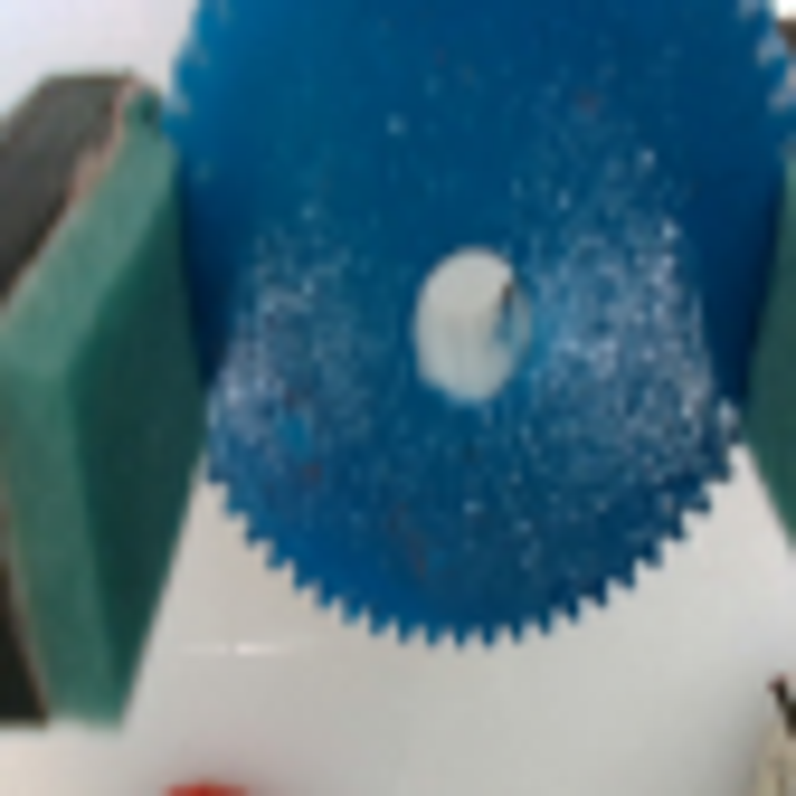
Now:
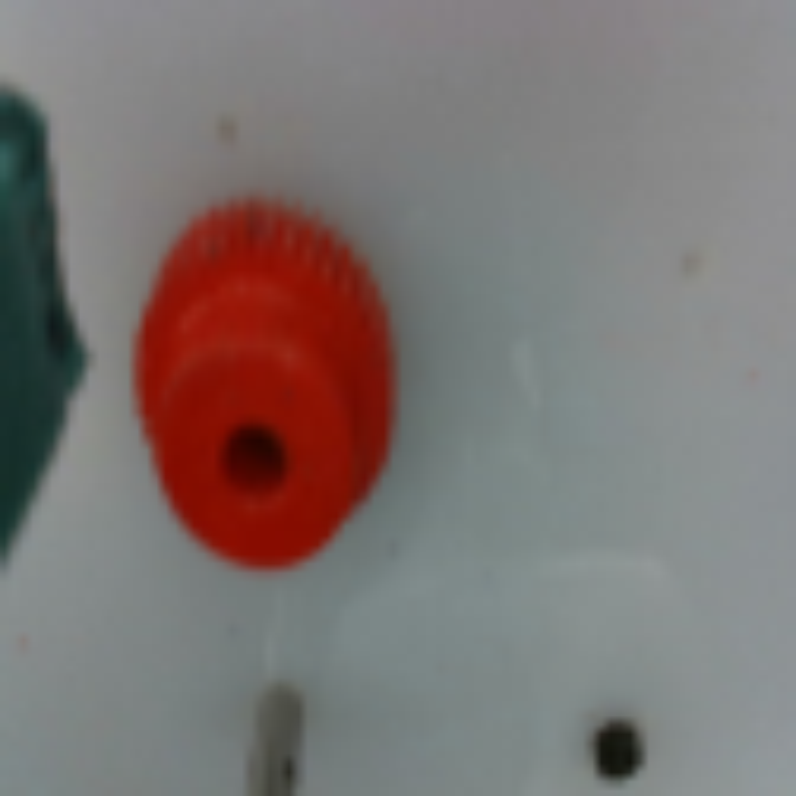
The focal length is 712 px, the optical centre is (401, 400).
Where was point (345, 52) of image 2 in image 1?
out of view
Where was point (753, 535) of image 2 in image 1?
out of view
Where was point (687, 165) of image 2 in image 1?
out of view
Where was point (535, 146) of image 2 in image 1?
out of view
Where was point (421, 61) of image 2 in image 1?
out of view
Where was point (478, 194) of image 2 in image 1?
out of view
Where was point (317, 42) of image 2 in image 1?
out of view
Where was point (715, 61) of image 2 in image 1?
out of view
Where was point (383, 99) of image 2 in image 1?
out of view
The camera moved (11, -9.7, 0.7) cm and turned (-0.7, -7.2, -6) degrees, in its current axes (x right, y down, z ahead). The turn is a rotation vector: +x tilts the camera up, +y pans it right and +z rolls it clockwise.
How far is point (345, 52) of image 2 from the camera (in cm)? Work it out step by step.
In image 1: out of view, so can't triangulate
Depth by eye ≈ 23.2 cm
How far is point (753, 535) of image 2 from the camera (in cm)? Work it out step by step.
In image 1: out of view, so can't triangulate
Depth by eye ≈ 28.0 cm
